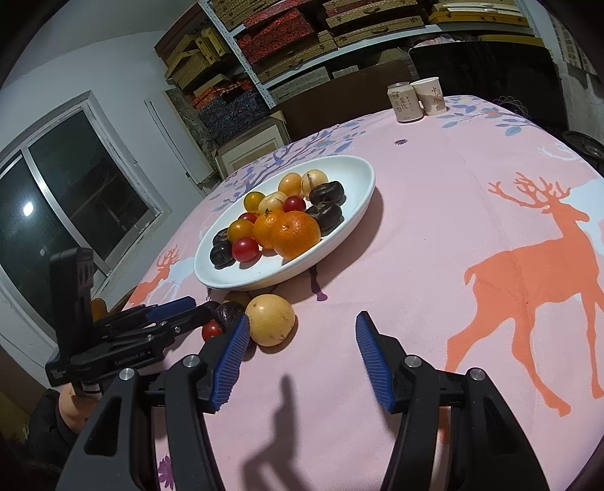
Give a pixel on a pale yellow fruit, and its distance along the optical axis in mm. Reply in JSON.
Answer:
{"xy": [270, 320], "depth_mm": 164}

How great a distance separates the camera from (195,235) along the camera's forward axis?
18.27 inches

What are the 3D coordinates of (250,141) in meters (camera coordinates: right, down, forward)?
(-0.360, -0.784, 1.408)

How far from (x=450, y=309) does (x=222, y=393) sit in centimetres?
14.0

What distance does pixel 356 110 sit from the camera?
1119 millimetres

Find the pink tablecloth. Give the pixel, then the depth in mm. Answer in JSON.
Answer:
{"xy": [434, 234], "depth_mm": 180}

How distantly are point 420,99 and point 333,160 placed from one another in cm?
30.4

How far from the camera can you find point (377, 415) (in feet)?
0.346

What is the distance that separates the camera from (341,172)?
309mm

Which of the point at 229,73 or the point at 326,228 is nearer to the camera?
the point at 326,228

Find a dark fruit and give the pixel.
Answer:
(228, 314)

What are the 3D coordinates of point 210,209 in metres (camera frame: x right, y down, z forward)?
(-0.236, -0.121, 0.549)

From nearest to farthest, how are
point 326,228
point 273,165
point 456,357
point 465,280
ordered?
point 456,357 < point 465,280 < point 326,228 < point 273,165

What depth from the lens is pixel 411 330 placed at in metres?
0.135

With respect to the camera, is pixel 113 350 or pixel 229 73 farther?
pixel 229 73

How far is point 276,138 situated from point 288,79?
0.417 m

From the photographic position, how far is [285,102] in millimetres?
1209

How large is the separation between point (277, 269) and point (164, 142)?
5.482ft

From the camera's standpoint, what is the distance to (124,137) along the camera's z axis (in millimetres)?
1021

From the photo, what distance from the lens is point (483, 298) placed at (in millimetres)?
119
